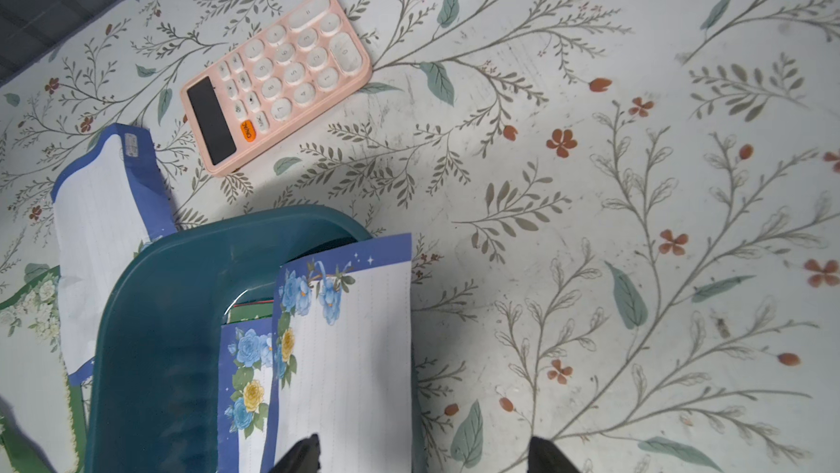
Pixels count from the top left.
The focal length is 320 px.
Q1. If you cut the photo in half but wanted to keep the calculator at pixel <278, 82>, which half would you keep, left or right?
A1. Left.

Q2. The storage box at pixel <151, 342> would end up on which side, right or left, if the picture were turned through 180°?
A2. Right.

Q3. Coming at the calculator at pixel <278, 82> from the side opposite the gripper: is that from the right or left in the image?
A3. Left.

